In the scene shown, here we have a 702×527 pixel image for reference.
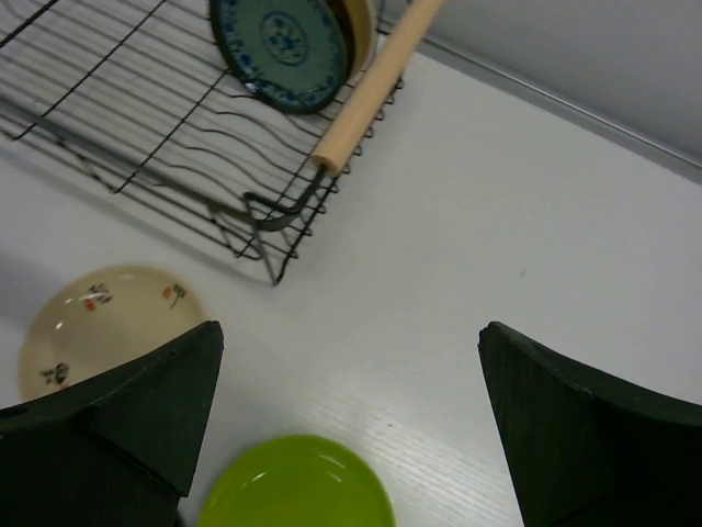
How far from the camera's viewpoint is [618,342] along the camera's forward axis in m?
0.42

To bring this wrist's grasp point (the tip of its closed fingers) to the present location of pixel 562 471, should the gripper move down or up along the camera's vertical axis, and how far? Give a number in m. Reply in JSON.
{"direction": "down", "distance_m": 0.022}

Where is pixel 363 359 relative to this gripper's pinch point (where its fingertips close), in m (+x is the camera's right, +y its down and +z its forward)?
(0.007, 0.060, 0.240)

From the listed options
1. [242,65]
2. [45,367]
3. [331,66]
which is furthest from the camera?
[242,65]

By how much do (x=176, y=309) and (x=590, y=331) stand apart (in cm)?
39.4

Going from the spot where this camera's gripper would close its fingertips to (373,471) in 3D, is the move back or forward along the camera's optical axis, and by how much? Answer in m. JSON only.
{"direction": "forward", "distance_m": 0.195}

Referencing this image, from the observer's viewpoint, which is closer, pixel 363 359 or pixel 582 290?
pixel 363 359

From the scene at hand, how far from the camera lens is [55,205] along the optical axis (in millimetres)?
414

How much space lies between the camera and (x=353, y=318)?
40.2cm

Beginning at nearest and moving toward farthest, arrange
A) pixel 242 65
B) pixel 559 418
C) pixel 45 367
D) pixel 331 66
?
pixel 559 418 < pixel 45 367 < pixel 331 66 < pixel 242 65

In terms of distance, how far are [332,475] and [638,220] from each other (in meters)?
0.42

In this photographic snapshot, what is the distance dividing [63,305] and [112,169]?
0.15 m

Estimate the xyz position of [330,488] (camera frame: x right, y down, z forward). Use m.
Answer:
(-0.023, 0.174, 0.342)

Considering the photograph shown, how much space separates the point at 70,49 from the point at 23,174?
0.17 metres

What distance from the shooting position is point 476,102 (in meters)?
0.51

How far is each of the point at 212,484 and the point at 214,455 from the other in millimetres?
22

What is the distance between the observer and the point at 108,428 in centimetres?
8.0

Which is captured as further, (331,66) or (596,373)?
(331,66)

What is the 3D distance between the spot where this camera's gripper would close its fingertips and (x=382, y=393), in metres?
0.25

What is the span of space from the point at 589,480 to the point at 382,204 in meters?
0.38

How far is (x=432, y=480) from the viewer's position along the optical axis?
357 mm

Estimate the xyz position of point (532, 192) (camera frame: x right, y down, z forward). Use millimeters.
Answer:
(192, -84, 475)

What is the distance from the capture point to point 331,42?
40.3 cm

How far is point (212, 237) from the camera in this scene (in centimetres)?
41.7

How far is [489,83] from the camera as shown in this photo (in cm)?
53.3

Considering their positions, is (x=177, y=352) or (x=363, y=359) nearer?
(x=177, y=352)

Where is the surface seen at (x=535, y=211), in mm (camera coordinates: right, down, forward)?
(191, -62, 466)
